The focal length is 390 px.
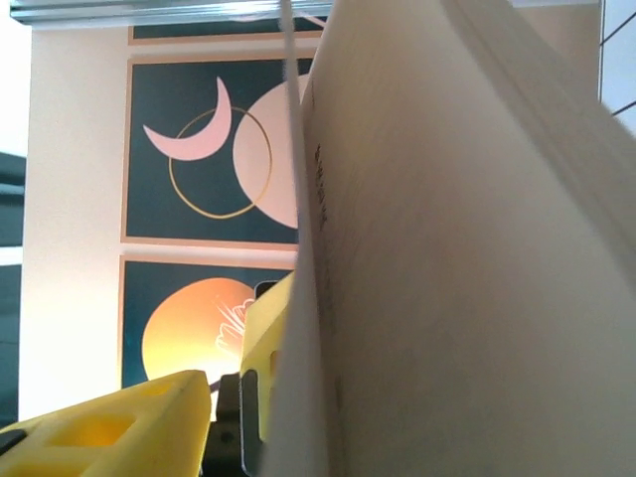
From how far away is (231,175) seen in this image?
0.658 meters

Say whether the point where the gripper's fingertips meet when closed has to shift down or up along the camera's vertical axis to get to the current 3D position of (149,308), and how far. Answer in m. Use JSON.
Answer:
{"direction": "down", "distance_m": 0.083}

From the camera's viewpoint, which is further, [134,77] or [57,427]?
[134,77]

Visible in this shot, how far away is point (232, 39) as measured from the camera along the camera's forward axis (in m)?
0.650

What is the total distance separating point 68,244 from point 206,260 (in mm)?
284

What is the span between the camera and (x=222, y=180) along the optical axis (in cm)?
66.2

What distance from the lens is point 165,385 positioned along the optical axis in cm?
8.2

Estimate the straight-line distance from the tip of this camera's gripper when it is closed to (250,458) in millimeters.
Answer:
63

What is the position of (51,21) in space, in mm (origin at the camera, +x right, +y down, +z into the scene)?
(-483, -401, 706)

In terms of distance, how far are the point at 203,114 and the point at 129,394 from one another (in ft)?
2.154

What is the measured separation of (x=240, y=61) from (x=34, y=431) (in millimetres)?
678

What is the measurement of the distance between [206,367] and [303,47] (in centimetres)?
56.1

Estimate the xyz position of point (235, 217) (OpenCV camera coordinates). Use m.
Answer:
(-0.139, -0.043, 0.659)

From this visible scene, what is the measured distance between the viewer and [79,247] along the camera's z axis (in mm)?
723

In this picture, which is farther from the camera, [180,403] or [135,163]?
[135,163]

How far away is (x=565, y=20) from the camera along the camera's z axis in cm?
56.5

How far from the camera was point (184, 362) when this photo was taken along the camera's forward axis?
2.248 ft

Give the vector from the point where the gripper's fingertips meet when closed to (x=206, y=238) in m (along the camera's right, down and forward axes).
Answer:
(-0.192, -0.041, 0.577)

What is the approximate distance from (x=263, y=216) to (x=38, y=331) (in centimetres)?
50.9

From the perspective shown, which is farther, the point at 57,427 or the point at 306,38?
the point at 306,38

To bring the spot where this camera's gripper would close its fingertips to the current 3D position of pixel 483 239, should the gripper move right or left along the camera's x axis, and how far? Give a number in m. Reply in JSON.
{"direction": "right", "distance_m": 0.021}

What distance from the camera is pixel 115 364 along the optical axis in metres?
0.718

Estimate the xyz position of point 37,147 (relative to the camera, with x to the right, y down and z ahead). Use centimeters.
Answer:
(-53.0, -18.0, 73.4)

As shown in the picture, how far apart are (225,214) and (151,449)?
2.027 ft

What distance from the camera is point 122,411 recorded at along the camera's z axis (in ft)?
0.231
